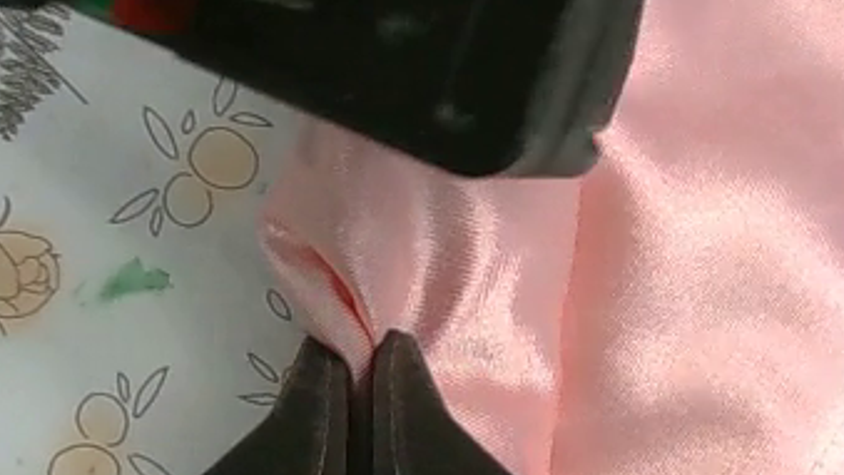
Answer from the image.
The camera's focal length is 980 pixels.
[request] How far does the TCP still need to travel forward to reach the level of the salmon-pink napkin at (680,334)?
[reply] 12mm.
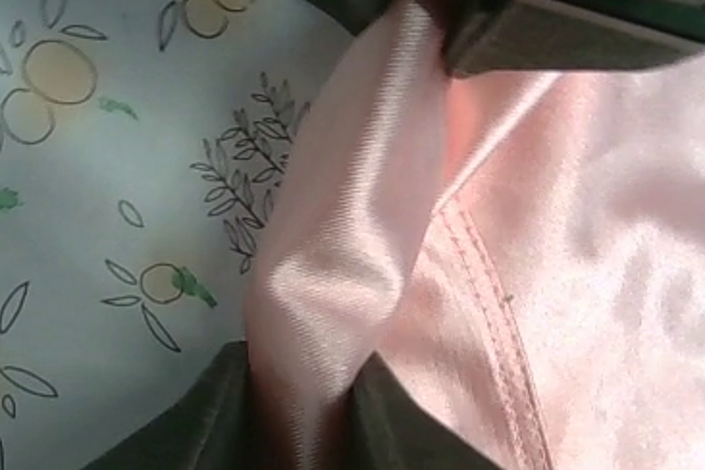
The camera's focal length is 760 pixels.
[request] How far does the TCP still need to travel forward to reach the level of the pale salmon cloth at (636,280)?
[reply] 37mm.
